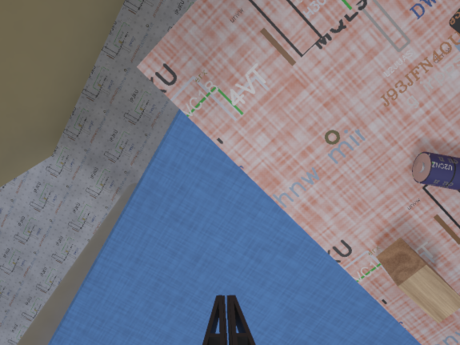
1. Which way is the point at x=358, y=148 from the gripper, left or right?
Right.
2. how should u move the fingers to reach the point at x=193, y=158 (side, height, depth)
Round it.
Left by 2 centimeters, up by 3 centimeters and forward by 11 centimeters.
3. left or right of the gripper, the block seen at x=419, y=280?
Right.
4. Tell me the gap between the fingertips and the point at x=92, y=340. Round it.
20 centimeters.
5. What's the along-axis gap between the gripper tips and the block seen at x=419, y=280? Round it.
7 centimeters.
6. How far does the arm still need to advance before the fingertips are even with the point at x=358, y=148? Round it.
11 centimeters.
